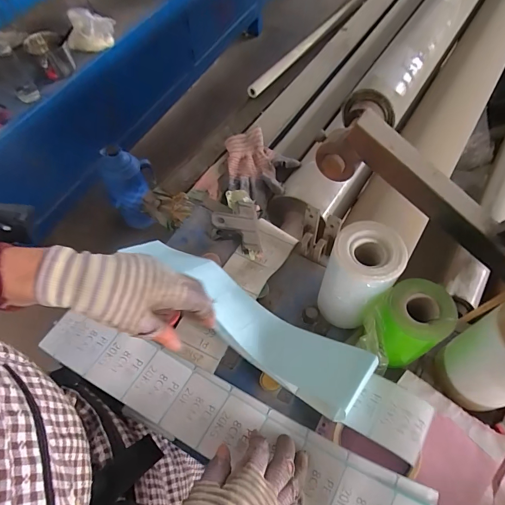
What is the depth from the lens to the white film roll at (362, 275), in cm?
39.3
